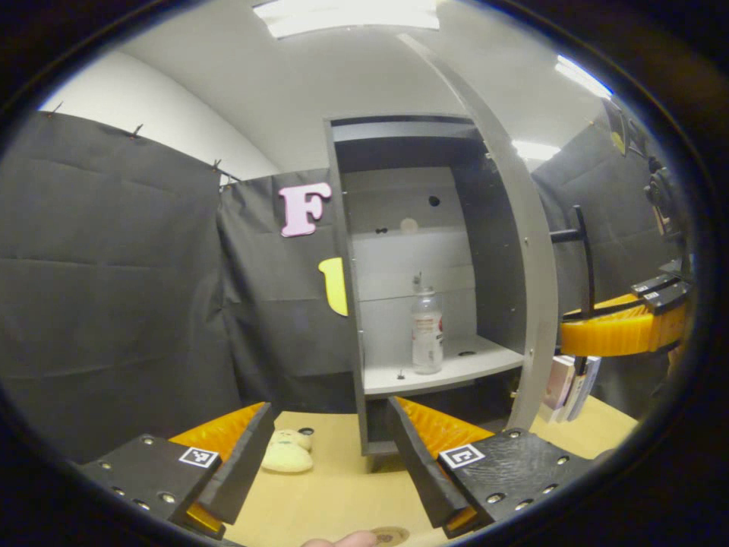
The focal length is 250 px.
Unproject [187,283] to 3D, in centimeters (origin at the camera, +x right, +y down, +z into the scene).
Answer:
(-80.9, 5.2, 89.8)

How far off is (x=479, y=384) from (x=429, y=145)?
842mm

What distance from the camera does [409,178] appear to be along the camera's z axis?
31.16 inches

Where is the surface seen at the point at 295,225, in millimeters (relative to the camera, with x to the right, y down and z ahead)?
(-378, -308, 1288)

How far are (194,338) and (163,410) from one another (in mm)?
424

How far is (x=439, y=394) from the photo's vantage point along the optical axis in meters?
0.70

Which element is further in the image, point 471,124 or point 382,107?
point 382,107

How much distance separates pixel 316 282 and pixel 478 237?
79.7 cm

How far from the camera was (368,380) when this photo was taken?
514 mm

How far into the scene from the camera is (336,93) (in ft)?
5.41

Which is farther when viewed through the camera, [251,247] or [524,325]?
[251,247]

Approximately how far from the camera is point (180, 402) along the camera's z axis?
66.9 centimetres

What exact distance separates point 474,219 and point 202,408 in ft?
4.62

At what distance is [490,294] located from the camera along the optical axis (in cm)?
66.5

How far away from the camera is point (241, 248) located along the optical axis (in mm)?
1171

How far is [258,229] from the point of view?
1236 mm

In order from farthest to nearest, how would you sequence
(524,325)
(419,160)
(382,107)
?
(382,107) > (419,160) > (524,325)

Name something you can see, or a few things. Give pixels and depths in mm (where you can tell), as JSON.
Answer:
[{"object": "round brown coaster", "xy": [387, 536]}, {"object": "pale plush toy", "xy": [288, 453], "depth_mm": 496}, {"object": "cabinet", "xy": [412, 190], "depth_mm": 792}, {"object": "handle", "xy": [589, 263]}, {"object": "clear bottle", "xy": [427, 334]}, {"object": "wooden table", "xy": [332, 494]}]
